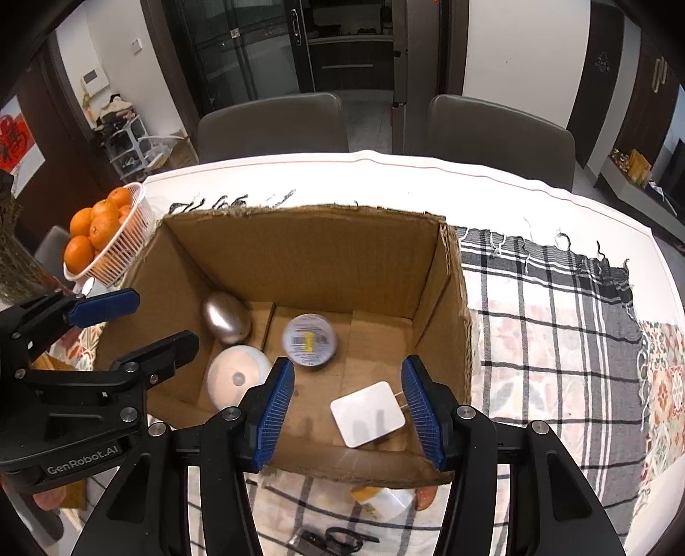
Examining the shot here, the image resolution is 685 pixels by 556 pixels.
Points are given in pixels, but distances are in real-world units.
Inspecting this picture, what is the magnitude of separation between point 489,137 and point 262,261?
506 mm

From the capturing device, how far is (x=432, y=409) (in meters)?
0.080

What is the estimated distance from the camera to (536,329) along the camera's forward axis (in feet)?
0.841

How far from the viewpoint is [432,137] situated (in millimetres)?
439

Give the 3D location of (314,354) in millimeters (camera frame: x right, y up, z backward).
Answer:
(-31, -57, -246)

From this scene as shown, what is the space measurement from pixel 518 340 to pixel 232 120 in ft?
2.163

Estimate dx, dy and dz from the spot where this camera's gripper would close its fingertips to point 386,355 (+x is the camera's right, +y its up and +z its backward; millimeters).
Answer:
(38, -23, -122)

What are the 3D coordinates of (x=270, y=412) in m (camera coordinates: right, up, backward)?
(-0.026, -0.041, -0.082)

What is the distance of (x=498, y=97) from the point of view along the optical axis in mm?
799

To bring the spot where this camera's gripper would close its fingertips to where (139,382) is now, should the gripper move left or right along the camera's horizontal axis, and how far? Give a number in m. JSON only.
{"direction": "left", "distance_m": 0.087}

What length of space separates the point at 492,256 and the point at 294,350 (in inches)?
10.74

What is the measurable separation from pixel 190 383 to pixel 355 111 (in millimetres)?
2655

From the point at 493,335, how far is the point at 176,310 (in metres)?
0.330

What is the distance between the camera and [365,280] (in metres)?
0.219

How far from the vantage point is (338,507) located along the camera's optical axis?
18.9cm

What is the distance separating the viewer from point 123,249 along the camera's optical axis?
1.127 feet

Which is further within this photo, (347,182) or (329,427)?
(347,182)

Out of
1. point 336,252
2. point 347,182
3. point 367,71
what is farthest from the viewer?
point 367,71

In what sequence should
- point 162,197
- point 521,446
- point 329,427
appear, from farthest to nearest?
point 162,197, point 329,427, point 521,446

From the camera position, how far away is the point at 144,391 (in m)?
0.080

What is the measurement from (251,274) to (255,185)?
27.5cm

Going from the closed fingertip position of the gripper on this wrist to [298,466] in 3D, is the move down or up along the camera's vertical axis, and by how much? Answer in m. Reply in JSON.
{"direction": "down", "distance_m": 0.045}

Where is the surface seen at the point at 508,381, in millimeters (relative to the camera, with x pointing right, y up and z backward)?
(173, -93, -232)

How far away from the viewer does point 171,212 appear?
431 mm

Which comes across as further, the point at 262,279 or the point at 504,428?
the point at 262,279

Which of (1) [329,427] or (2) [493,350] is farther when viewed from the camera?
(2) [493,350]

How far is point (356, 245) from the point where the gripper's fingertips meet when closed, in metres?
0.088
